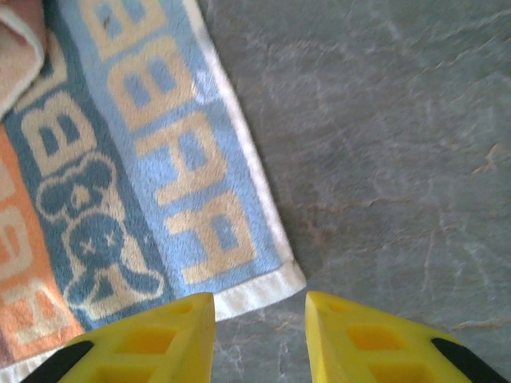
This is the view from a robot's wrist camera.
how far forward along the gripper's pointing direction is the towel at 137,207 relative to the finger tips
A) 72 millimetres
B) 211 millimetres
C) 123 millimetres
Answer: A
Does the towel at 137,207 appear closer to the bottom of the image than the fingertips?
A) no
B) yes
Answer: A
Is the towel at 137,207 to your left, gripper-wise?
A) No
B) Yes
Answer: B
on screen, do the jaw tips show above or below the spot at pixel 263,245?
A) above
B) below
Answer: B
